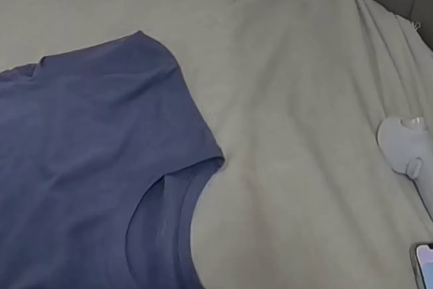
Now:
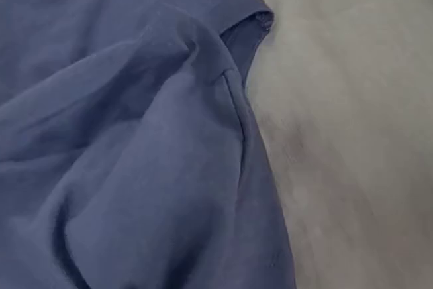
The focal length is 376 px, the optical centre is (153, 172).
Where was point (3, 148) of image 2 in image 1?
[69, 201]
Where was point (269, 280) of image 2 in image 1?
[194, 284]
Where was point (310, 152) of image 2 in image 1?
[225, 234]
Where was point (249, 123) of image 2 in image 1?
[198, 215]
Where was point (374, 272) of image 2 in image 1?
out of view
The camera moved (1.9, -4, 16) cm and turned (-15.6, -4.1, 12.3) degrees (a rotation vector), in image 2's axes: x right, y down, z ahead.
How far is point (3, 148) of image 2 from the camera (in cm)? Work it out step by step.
Same point in image 1: (69, 201)
Lens distortion: too large to triangulate
Estimated depth ~ 17.6 cm
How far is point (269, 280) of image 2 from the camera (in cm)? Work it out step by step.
Same point in image 1: (194, 284)
Lens distortion: too large to triangulate
Estimated depth ~ 12.7 cm
